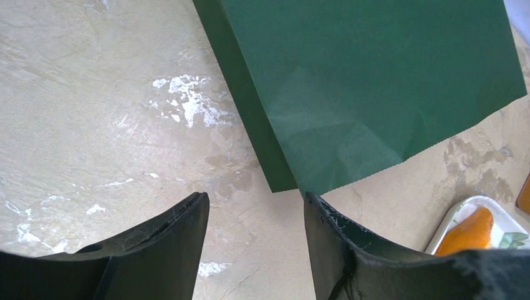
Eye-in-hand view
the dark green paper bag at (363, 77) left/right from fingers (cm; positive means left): -7.3
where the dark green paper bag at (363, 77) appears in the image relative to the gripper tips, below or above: above
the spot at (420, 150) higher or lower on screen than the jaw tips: higher
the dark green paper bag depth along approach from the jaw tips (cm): 8.1
